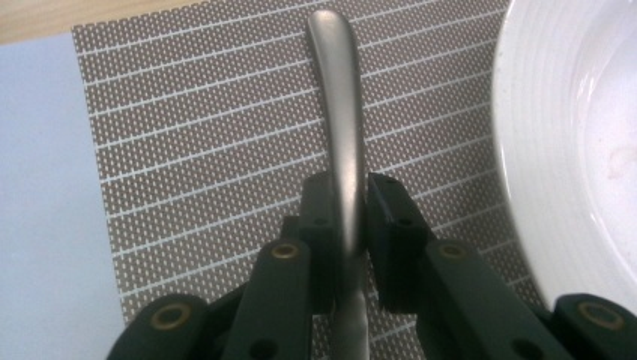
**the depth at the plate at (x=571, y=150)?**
0.092 m.

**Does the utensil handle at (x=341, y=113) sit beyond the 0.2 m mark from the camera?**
No.

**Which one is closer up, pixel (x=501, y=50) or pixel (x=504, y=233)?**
Pixel (x=501, y=50).

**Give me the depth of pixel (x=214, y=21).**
0.125 m.

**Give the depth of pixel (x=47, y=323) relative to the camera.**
0.097 m.

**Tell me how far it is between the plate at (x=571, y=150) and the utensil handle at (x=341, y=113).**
0.067 m.

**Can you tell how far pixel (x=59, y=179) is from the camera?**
0.107 m.

